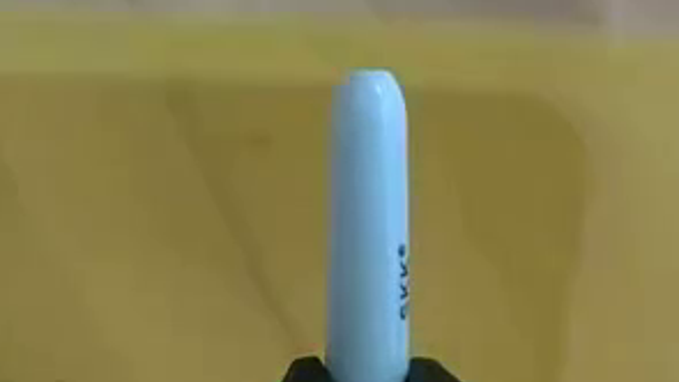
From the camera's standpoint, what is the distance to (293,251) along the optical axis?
6.94 inches

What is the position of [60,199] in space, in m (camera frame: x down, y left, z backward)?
(0.002, 0.065, -0.173)

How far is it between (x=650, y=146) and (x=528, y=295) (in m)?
0.04

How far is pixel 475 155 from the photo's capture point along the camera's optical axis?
0.17 m

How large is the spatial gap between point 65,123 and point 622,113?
0.412 ft

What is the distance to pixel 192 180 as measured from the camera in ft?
0.57

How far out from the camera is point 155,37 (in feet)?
0.56

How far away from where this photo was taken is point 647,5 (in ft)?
0.56

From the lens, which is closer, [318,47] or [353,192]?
[353,192]

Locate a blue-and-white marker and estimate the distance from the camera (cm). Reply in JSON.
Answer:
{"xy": [367, 258], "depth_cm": 9.6}

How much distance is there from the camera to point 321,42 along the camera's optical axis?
0.17 m

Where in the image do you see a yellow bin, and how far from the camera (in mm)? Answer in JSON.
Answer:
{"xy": [37, 279], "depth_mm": 175}

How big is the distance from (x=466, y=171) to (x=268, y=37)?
0.05 metres

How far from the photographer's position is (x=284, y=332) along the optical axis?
0.18 metres

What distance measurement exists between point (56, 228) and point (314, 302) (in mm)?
63

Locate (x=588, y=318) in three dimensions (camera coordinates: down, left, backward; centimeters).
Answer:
(3.1, -6.0, -18.1)

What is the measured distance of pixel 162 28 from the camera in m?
0.17
